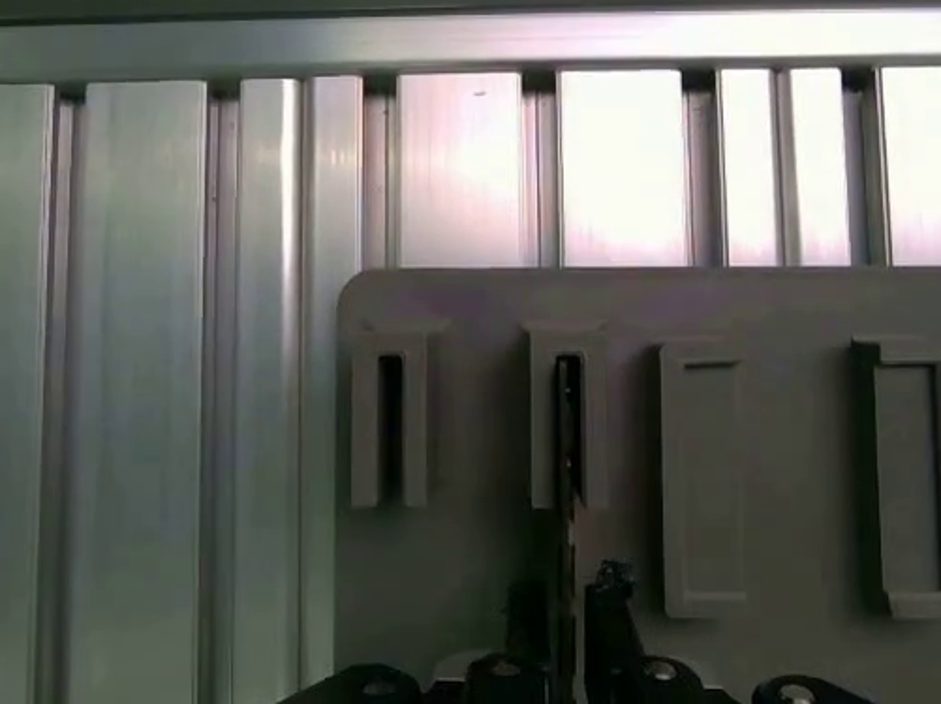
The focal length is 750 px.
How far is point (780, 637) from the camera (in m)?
0.168
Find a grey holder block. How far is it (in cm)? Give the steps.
Position in the image: (910, 387)
Edge pixels: (905, 337), (924, 618)
Size in the image = √((924 - 905)² + (618 - 337)²) = 282 px
True size ≈ 6.0 cm
Distance from the camera = focal length × true size / size in the image = 750 × 6.0 / 282 = 16.0 cm
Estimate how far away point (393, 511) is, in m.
0.171
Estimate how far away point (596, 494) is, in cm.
14.8
